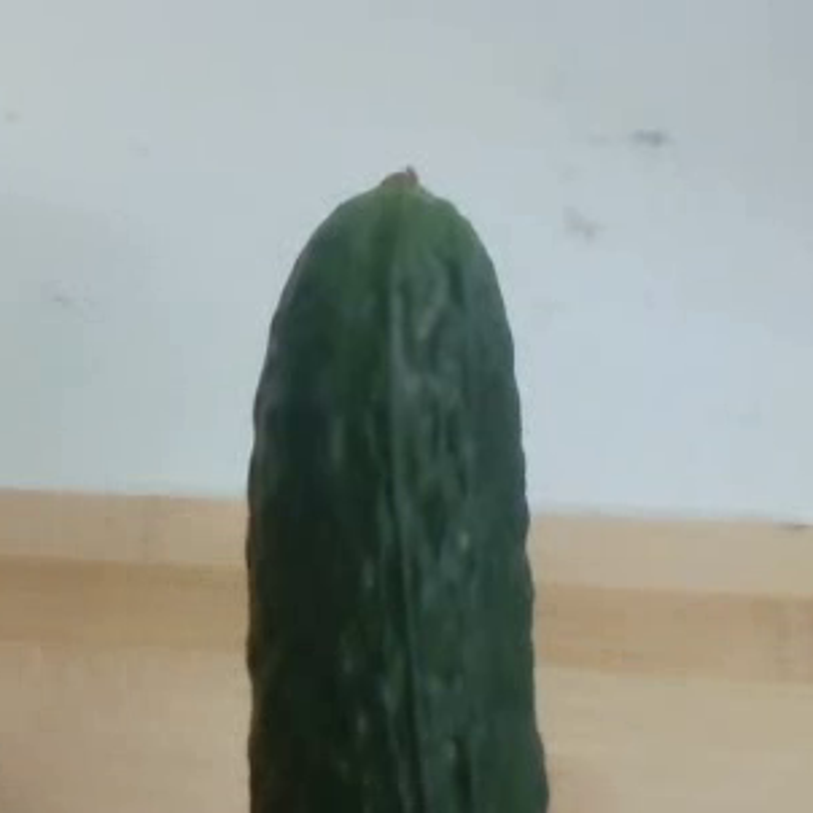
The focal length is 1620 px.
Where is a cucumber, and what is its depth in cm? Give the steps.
Position in the image: (394, 747)
Opposite edges: (254, 705), (530, 682)
Size in pixels = sqrt((530 - 254)**2 + (705 - 682)**2) = 277 px
True size ~ 2.9 cm
Depth = focal length * true size / size in pixels = 1620 * 2.9 / 277 = 17.0 cm
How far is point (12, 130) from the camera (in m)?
0.469
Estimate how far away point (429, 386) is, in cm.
17.1
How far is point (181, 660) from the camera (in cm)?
40.8
